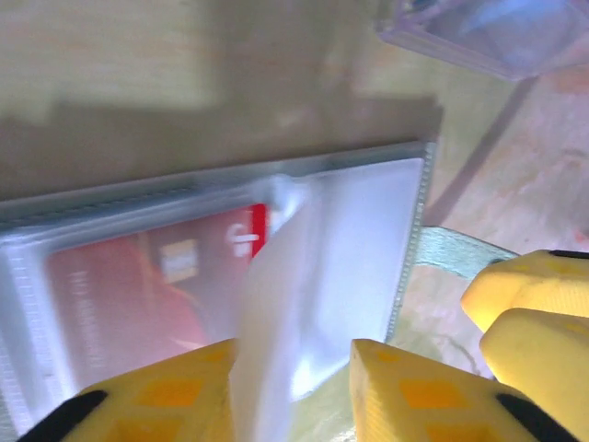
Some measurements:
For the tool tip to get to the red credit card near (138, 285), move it 1.5 inches to the left, 0.7 inches up and 0.2 inches back.
